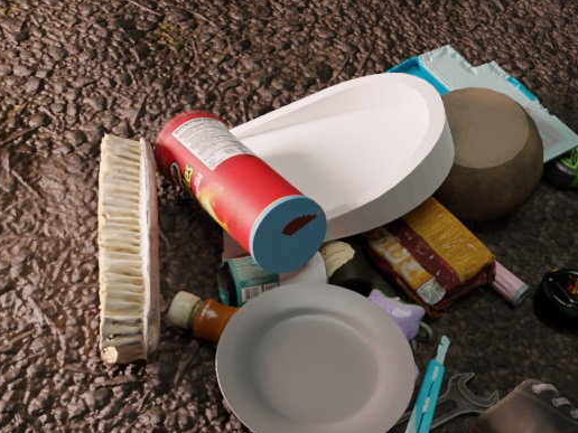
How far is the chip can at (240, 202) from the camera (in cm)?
103.7
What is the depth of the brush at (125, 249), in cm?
99.9
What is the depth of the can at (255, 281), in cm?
102.7
